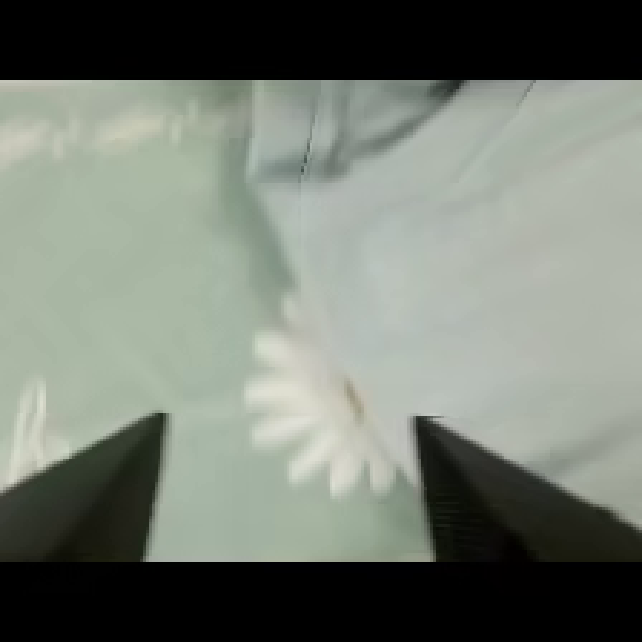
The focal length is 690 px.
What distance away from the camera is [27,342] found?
226 millimetres

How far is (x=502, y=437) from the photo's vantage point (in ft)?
1.035

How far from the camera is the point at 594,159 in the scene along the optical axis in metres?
0.266

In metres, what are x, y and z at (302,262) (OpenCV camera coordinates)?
(0.001, -0.025, 0.243)

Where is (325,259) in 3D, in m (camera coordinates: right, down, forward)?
(0.009, -0.026, 0.242)

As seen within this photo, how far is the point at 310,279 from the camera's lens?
0.812 ft

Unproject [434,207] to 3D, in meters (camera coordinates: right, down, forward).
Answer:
(0.049, -0.045, 0.251)

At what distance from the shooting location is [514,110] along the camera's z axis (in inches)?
9.67

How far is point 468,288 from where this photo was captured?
0.272m

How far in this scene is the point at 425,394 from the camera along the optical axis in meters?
0.289

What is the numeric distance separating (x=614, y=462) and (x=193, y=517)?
0.700 ft

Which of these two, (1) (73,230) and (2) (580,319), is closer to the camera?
(1) (73,230)

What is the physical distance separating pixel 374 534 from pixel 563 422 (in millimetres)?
103

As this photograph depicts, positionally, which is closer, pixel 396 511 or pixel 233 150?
pixel 233 150

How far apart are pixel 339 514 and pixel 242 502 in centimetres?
4.7

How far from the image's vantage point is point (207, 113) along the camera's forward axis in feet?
0.691

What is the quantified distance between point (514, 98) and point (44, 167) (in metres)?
0.160

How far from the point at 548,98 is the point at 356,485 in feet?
0.563

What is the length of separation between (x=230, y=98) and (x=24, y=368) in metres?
0.111

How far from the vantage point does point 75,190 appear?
0.209 m
